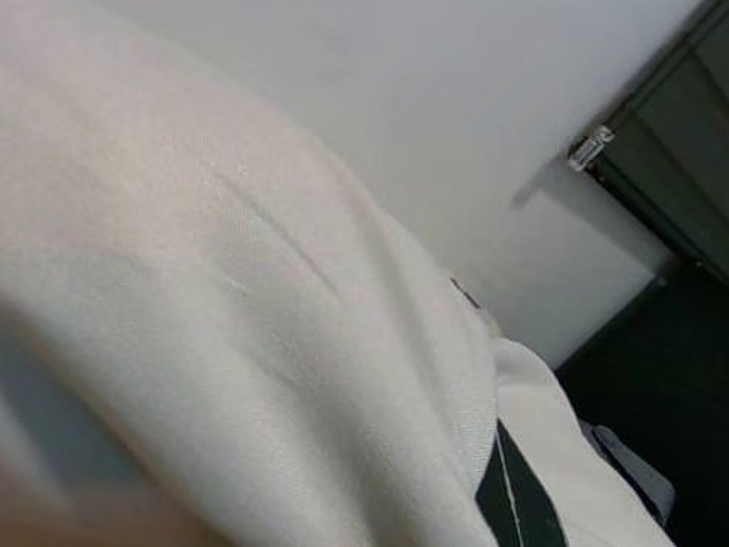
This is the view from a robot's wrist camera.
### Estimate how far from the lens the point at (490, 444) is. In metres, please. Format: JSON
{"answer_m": 0.069}

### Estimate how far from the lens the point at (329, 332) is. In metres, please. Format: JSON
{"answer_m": 0.063}

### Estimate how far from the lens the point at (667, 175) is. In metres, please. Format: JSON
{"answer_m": 1.023}

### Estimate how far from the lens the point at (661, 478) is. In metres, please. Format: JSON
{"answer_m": 0.651}

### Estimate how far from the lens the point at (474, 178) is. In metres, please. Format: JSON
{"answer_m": 0.961}

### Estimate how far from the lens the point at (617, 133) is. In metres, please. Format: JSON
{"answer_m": 0.944}

